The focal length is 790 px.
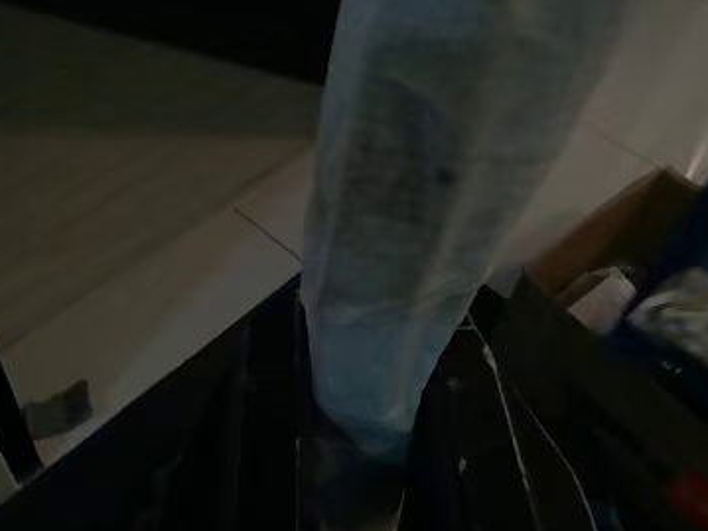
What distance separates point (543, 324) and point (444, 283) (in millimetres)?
768

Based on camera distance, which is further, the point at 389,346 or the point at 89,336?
the point at 89,336

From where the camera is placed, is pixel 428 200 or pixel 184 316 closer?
pixel 428 200

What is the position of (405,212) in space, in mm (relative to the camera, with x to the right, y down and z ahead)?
(4, -4, 63)

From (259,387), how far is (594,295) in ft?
2.905

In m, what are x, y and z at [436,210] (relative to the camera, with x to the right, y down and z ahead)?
(0.006, -0.004, 0.063)

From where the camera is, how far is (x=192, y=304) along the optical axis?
898mm

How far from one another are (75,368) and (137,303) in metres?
0.101

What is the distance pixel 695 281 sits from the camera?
67.6cm

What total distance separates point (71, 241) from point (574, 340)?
1.908 ft

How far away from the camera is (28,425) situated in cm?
80.7

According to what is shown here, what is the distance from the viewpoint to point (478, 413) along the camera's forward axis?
7.1cm

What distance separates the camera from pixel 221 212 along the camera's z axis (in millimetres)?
980

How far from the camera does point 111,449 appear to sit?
31.61 inches

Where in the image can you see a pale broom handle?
(501, 77)

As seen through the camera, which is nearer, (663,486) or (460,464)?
(460,464)

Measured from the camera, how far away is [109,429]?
81.7 cm

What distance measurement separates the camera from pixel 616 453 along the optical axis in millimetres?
809
